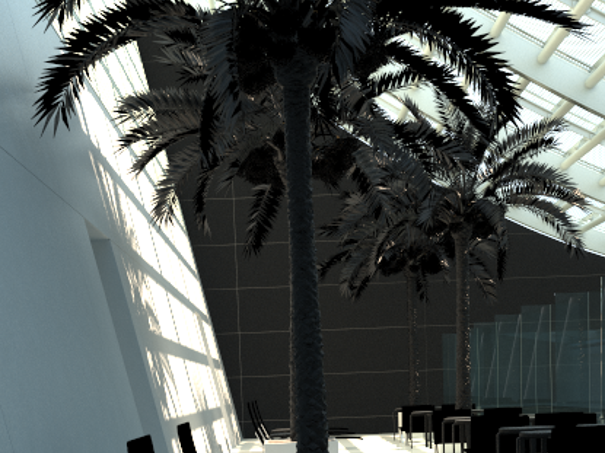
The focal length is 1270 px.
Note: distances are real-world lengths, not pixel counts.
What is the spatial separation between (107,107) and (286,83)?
9.31 meters

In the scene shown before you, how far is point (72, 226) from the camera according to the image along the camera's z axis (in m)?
12.5

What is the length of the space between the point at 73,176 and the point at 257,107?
369 cm

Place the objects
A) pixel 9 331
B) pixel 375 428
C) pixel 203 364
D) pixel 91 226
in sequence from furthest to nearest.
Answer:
1. pixel 375 428
2. pixel 203 364
3. pixel 91 226
4. pixel 9 331

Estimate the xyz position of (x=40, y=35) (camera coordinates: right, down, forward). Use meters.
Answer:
(-2.79, -1.95, 14.42)

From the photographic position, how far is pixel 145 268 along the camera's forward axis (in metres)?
19.3

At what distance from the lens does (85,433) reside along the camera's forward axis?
970cm

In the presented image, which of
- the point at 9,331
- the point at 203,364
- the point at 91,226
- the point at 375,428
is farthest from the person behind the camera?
the point at 375,428

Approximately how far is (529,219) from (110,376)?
83.5ft

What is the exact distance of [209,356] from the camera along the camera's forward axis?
31108 mm

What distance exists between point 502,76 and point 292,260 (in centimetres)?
237

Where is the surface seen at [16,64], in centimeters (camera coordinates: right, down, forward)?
(-253, -138, 1196)

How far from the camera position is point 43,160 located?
1182 centimetres

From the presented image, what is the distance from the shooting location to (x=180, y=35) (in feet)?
56.7

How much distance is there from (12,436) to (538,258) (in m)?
30.5

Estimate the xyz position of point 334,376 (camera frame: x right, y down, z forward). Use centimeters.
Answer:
(91, 416, 3603)

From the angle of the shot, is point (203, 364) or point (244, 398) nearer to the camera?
point (203, 364)

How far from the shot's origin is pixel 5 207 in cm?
922

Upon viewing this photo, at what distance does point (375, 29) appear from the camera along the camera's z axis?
11.8 m

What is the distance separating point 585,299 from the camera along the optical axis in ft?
64.3

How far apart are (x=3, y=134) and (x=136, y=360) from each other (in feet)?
18.8

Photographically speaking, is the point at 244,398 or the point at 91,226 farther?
the point at 244,398
